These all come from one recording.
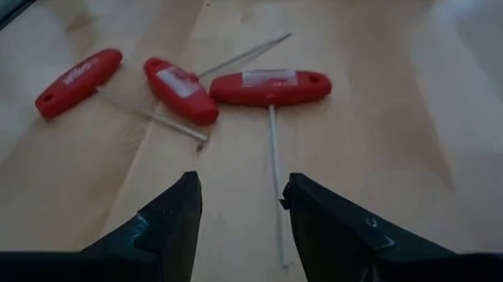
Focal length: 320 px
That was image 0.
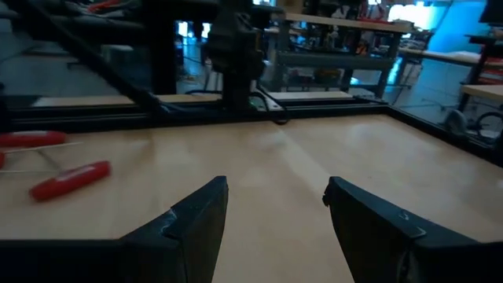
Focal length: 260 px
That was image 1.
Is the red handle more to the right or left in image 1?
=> left
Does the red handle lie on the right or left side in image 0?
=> left
